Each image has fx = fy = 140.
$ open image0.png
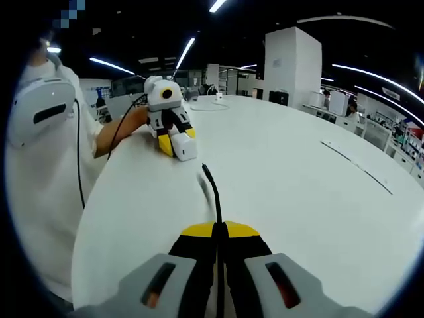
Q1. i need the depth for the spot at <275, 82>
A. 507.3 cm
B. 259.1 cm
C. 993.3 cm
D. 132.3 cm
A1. B

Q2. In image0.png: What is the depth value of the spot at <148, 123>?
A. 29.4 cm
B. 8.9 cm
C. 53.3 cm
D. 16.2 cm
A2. A

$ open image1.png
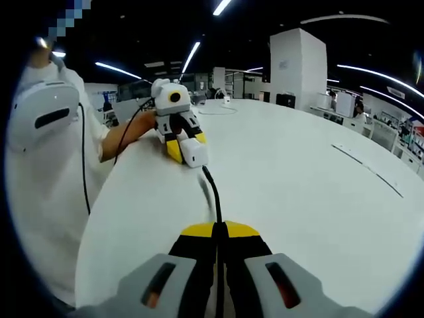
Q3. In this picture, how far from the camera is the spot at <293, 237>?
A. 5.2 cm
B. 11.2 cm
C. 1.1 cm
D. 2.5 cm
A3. B

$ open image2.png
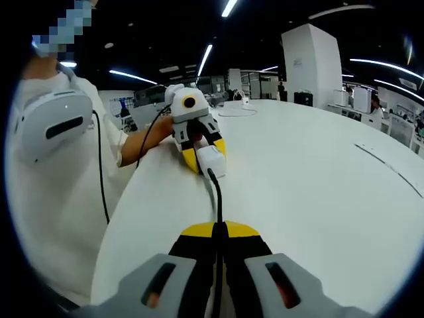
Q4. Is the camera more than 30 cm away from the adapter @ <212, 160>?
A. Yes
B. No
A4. B

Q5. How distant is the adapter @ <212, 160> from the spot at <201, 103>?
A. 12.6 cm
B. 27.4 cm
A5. A

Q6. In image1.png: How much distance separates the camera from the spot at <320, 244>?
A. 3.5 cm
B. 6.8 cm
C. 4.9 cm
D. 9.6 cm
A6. D

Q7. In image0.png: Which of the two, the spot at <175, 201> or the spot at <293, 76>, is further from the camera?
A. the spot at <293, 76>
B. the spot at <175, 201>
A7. A

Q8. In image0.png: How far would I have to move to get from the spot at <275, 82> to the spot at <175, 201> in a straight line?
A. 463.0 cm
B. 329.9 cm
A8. B

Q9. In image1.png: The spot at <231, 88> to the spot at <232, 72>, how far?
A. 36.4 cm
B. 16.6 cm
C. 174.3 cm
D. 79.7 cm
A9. D

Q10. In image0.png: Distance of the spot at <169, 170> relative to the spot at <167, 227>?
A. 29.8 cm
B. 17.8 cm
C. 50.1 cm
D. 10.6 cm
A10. D

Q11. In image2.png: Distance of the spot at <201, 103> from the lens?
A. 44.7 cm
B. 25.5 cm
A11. B

